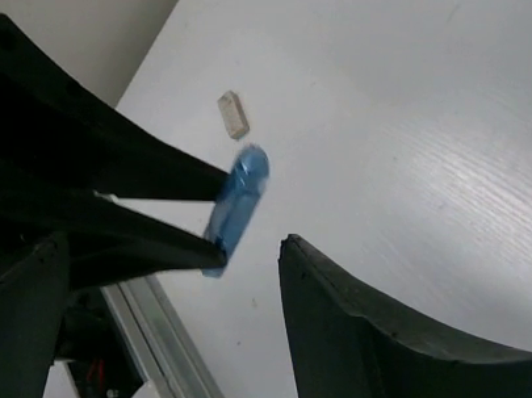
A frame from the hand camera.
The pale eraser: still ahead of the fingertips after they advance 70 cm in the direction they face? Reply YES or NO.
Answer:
NO
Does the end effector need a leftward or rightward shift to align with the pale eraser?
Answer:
Right, judging by the image.
